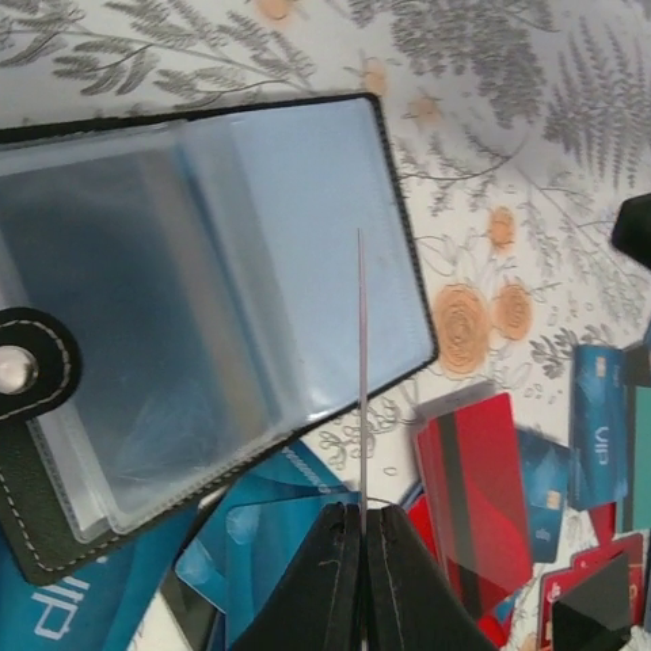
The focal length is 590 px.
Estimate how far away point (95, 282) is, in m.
0.143
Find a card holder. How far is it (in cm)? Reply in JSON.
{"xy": [158, 229], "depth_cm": 15.4}
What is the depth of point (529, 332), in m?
0.285
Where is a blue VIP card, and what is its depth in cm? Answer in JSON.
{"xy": [597, 360], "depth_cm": 32.4}
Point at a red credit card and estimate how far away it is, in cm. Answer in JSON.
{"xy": [468, 441], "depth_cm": 23.8}
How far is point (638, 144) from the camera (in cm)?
37.3
